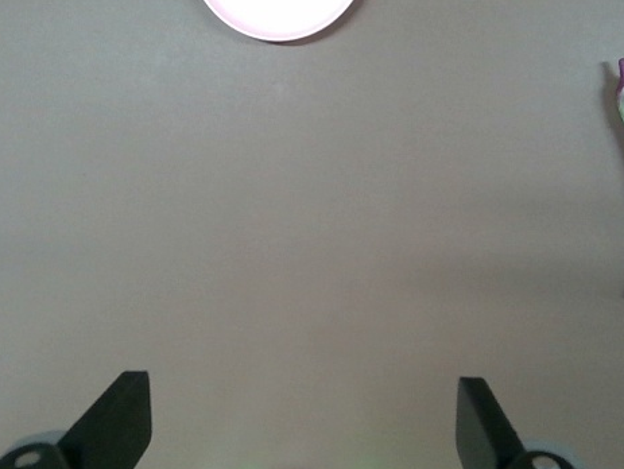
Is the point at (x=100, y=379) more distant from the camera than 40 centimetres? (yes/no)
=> Yes
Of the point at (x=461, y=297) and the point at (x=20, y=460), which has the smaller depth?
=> The point at (x=20, y=460)
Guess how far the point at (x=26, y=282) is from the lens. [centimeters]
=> 69.5 centimetres
